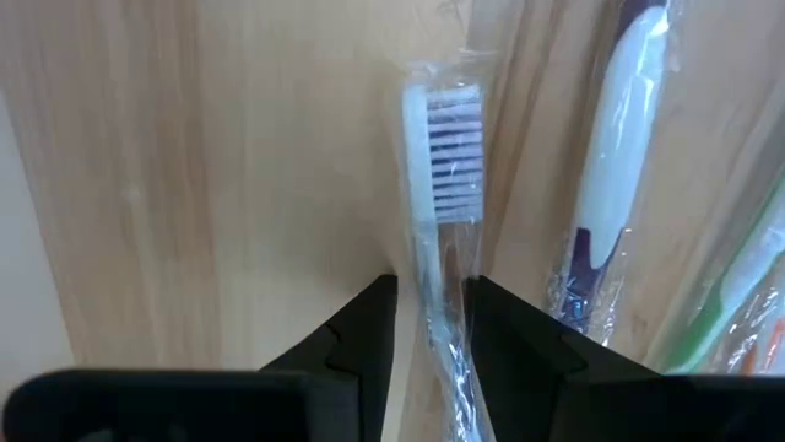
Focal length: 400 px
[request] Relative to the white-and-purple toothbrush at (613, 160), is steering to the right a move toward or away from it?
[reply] toward
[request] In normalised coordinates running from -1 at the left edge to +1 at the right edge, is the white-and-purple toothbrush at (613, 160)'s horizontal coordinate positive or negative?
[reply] positive
